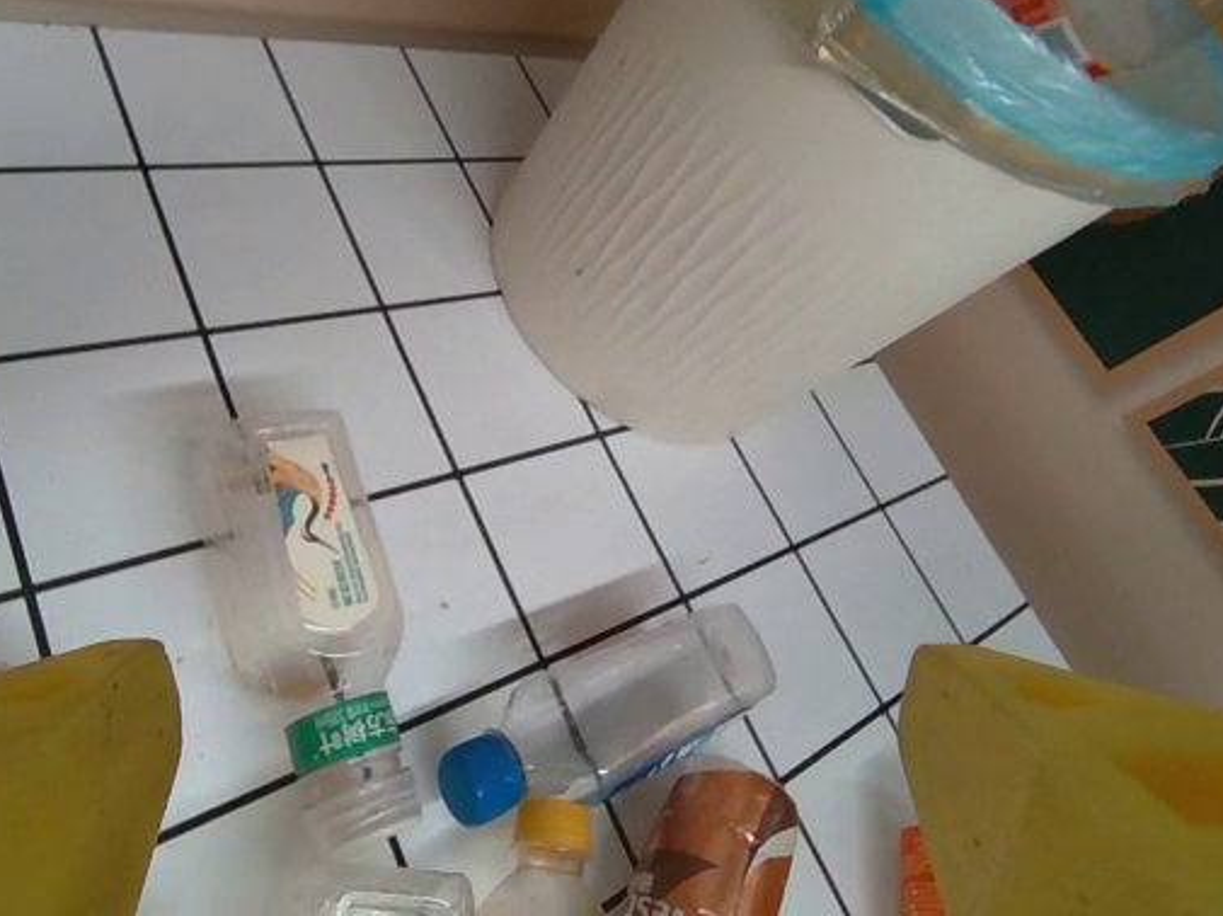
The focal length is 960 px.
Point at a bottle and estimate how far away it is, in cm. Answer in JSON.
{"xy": [635, 703], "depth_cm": 42.7}
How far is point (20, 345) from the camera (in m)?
0.406
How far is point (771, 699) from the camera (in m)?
0.504
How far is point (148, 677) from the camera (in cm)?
8.8
